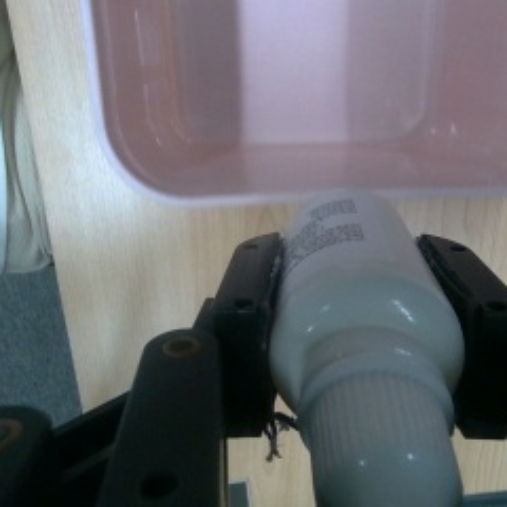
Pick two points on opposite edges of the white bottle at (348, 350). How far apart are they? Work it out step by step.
Real size ≈ 3.2 cm
Endpoints: (269, 350), (463, 350)
Size in pixels = 463 − 269 = 194 px
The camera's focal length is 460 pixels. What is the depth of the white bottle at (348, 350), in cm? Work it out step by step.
Distance from the camera = focal length × real size ÷ size in pixels = 460 × 3.2 ÷ 194 = 7.6 cm
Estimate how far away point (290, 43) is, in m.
0.248
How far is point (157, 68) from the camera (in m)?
0.239
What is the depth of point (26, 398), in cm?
93.3
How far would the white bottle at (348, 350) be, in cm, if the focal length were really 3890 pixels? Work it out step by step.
Distance from the camera = focal length × real size ÷ size in pixels = 3890 × 3.2 ÷ 194 = 64.2 cm
